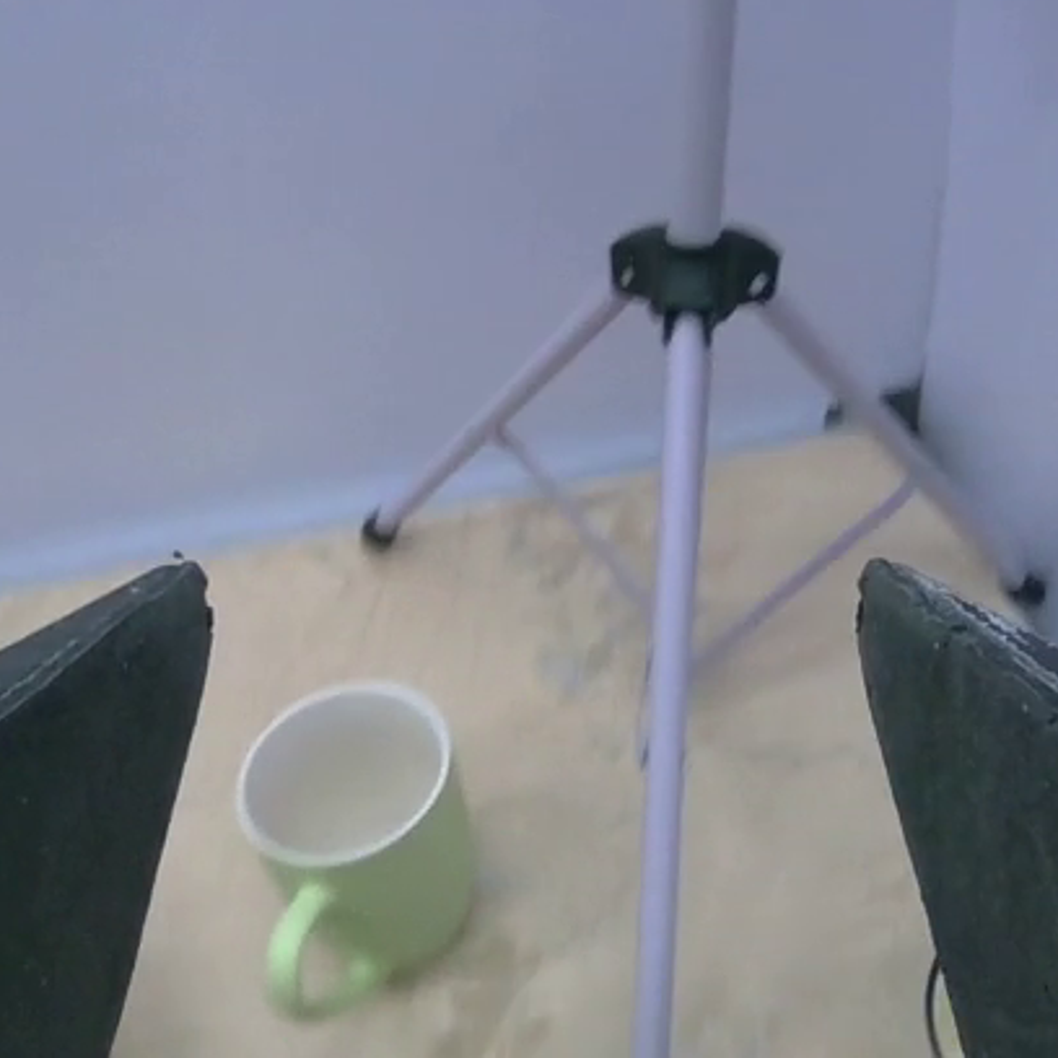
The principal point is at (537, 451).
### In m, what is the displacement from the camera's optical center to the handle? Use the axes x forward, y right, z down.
[0.385, -0.084, 0.166]

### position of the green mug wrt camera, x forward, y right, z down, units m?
[0.475, -0.079, 0.142]

